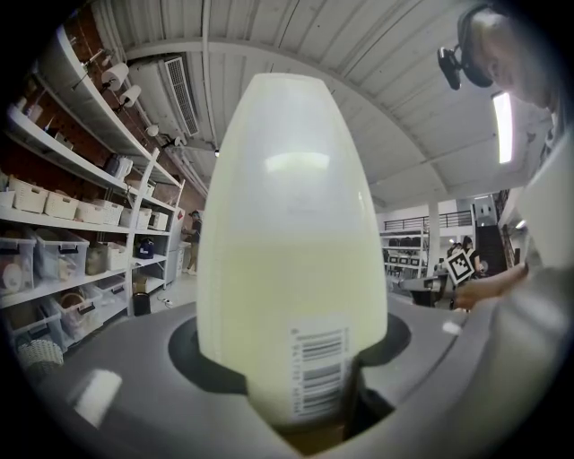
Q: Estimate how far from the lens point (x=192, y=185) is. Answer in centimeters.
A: 372.7 centimeters
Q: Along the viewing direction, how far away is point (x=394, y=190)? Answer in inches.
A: 117.6 inches
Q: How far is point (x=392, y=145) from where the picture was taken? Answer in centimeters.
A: 168.7 centimeters
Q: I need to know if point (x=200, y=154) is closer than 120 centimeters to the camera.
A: no
